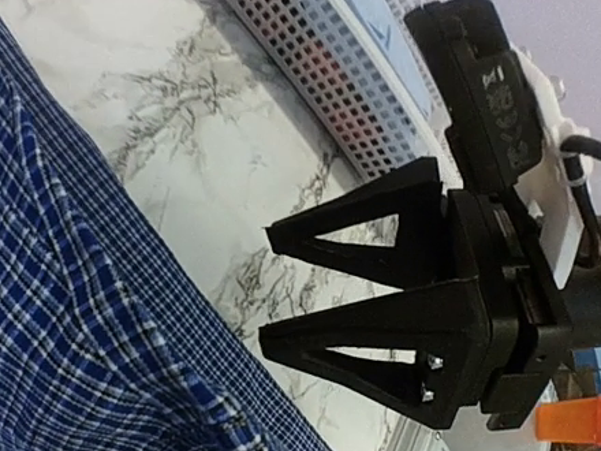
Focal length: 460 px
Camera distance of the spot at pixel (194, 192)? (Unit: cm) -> 30
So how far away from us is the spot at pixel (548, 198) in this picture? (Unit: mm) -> 143
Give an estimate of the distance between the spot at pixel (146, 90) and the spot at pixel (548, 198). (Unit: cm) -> 25
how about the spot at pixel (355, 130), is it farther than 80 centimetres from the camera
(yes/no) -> No
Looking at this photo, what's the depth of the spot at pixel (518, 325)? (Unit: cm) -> 13
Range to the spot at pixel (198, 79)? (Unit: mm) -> 322
